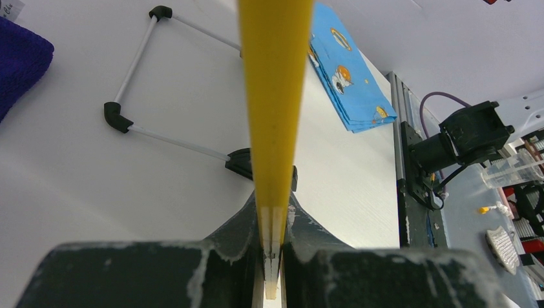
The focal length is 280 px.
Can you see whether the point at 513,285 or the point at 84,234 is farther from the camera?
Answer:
point at 513,285
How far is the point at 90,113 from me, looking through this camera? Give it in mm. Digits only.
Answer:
201
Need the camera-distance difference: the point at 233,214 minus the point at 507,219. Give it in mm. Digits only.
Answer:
-550
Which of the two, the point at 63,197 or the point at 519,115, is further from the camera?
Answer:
point at 519,115
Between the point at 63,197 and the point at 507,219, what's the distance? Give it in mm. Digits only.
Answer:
1030
